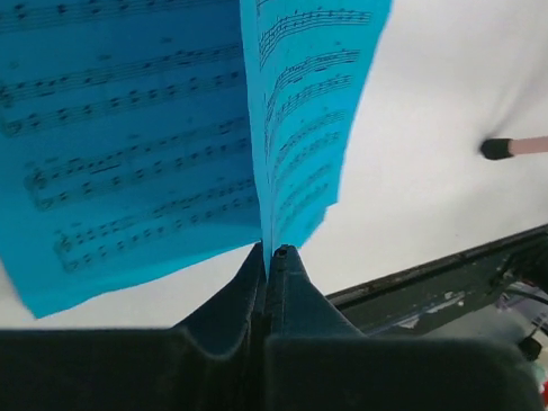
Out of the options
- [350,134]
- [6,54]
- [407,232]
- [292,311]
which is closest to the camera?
[292,311]

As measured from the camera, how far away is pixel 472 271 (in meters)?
0.568

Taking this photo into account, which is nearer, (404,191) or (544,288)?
(404,191)

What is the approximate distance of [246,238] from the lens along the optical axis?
29.9 centimetres

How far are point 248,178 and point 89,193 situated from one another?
0.089m

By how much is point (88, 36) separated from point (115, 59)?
0.045 feet

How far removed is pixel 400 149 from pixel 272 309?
26.8cm

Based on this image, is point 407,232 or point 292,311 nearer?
point 292,311

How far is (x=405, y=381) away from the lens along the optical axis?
0.103ft

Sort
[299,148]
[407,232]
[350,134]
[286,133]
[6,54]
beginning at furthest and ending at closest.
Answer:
[407,232], [350,134], [299,148], [286,133], [6,54]

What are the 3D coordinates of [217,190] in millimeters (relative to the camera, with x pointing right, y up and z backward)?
(-33, 9, -261)

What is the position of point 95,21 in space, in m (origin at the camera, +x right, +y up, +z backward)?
(-0.071, 0.073, -0.176)

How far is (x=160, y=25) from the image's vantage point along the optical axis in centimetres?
18.9

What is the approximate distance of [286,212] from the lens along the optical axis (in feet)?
0.934

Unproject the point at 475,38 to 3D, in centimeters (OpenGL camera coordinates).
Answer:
(14.3, 11.8, -30.2)

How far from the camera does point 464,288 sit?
0.590 metres

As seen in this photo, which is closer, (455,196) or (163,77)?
(163,77)

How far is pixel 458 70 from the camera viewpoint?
0.313 m

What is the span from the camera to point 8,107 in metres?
0.179

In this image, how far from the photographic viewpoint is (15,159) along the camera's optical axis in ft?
0.630

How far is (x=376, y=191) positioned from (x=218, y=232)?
5.39 inches

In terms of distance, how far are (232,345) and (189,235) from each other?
0.209 meters
